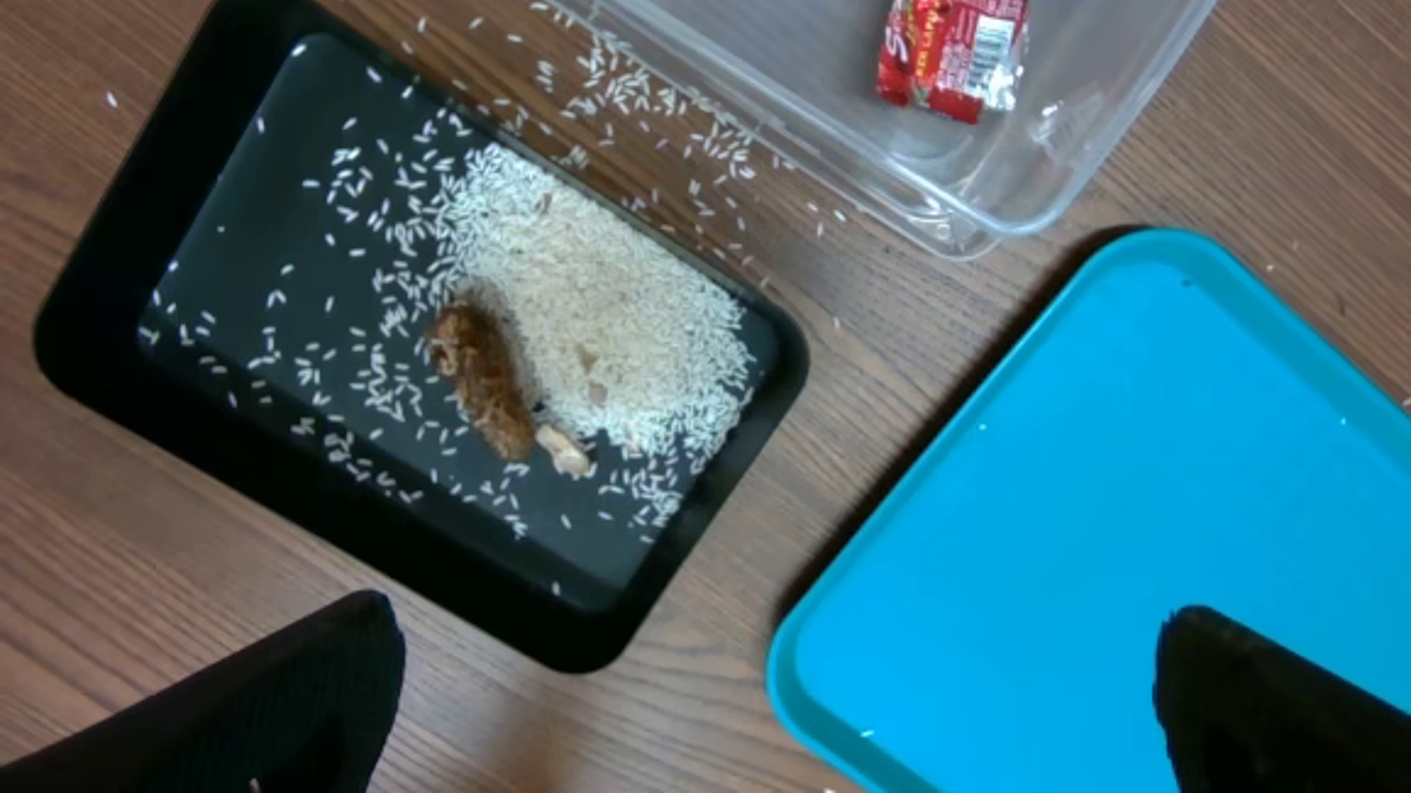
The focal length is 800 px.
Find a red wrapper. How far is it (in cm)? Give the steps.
Location: (958, 13)
Edges: (893, 1), (1021, 23)
Apparent size = √((1021 - 893)² + (23 - 1)²) = 130 px
True size ≈ 5.4 cm
Distance = focal length · true size / apparent size = 800 · 5.4 / 130 = 33.2 cm
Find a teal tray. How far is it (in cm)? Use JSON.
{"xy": [1175, 464], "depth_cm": 38.6}
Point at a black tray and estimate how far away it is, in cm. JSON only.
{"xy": [208, 218], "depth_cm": 34.0}
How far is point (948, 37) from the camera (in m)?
0.32
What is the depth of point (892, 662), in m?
0.39
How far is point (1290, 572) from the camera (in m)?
0.40
